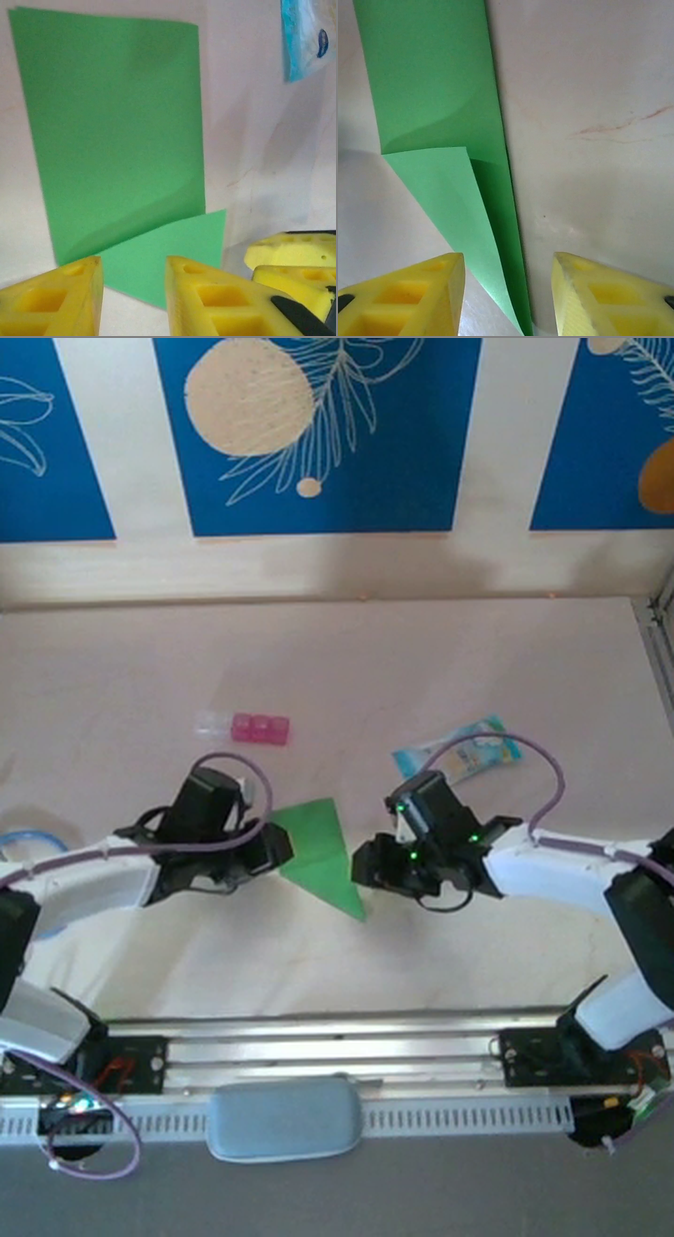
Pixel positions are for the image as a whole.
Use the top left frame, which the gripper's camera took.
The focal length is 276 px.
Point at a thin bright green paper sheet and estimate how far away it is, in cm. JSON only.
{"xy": [115, 126], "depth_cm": 12.8}
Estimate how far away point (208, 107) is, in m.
0.170
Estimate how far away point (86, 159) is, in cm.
12.1
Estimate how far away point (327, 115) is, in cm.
30.5
